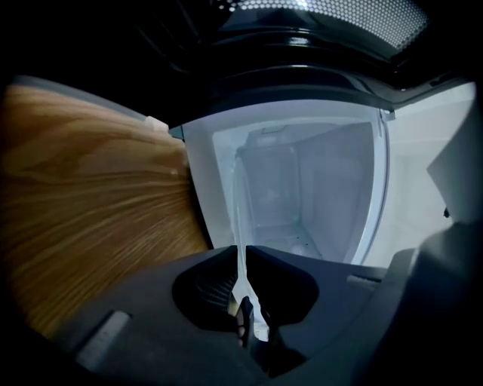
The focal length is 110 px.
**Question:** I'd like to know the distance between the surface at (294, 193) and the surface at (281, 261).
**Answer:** 331 mm.

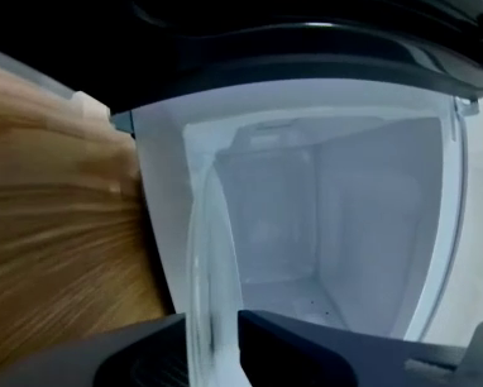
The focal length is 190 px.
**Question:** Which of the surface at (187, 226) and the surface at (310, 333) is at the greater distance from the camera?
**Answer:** The surface at (187, 226).

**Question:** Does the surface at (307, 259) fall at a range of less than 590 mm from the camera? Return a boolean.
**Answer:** True

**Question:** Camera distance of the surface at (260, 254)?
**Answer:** 380 mm.

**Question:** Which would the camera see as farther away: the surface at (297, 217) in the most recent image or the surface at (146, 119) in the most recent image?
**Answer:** The surface at (297, 217) in the most recent image.

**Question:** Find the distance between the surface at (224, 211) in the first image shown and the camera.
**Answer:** 116 mm.

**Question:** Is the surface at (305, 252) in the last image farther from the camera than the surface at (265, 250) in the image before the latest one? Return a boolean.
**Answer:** True

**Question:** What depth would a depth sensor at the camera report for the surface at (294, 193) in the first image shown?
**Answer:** 359 mm.

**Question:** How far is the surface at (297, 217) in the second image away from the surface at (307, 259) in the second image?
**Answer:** 97 mm.

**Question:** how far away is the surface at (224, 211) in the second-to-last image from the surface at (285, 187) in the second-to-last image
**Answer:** 290 mm.

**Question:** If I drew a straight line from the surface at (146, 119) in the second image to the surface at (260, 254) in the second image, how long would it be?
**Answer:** 343 mm.

